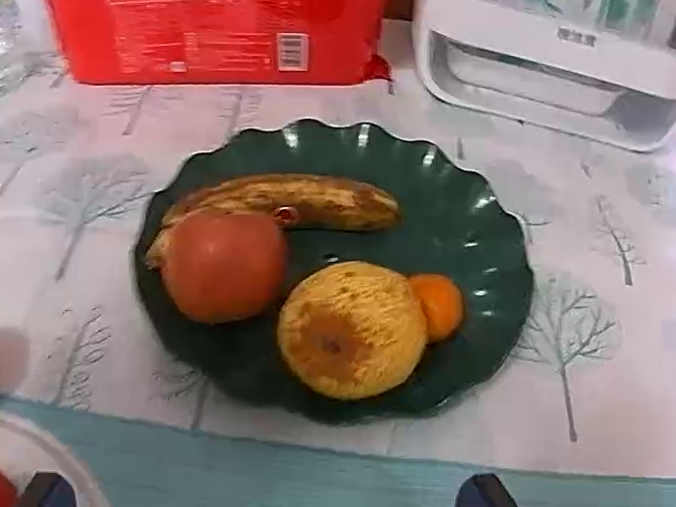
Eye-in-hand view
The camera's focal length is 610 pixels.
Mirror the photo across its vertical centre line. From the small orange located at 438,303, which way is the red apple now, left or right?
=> right
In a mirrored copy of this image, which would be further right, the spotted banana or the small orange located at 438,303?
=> the spotted banana
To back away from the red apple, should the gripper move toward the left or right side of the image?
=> right
